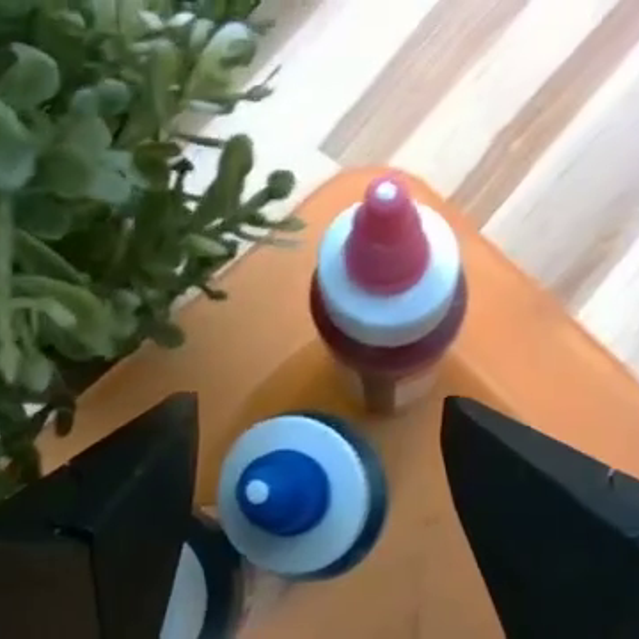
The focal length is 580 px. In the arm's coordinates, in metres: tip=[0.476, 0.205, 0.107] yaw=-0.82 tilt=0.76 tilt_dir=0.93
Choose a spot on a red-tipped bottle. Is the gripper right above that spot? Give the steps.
Red-tipped bottle: pixel (387, 283)
Where the gripper would land: (332, 424)
Error right in the image ≈ 0.012 m
Error up in the image ≈ 0.024 m
Image right, in the arm's axes = (cos(yaw), sin(yaw)) = (cos(-0.82), sin(-0.82)) = (0.682, -0.731)
Image up, in the arm's axes = (-sin(yaw), cos(yaw)) = (0.731, 0.682)
Move = error right × image right + error up × image up = 0.012 × (0.682, -0.731) + 0.024 × (0.731, 0.682) = (0.026, 0.008) m
Goal = tip + move = (0.476, 0.205) + (0.026, 0.008) = (0.502, 0.213) m
Distance to move = √(0.026² + 0.008²) = 0.027 m
Lined up (within 0.02 m)? 0.027 ≥ 0.02, so no
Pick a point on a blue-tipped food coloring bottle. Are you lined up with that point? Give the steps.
Blue-tipped food coloring bottle: pixel (290, 494)
Where the gripper would land: (332, 424)
Error right in the image ≈ -0.006 m
Error up in the image ≈ -0.014 m
Image right, in the arm's axes = (cos(yaw), sin(yaw)) = (cos(-0.82), sin(-0.82)) = (0.682, -0.731)
Image up, in the arm's axes = (-sin(yaw), cos(yaw)) = (0.731, 0.682)
Move = error right × image right + error up × image up = -0.006 × (0.682, -0.731) + (-0.014) × (0.731, 0.682) = (-0.014, -0.005) m
Goal = tip + move = (0.476, 0.205) + (-0.014, -0.005) = (0.462, 0.200) m
Distance to move = √((-0.014)² + (-0.005)²) = 0.015 m
Lined up (within 0.02 m)? 0.015 < 0.02, so yes
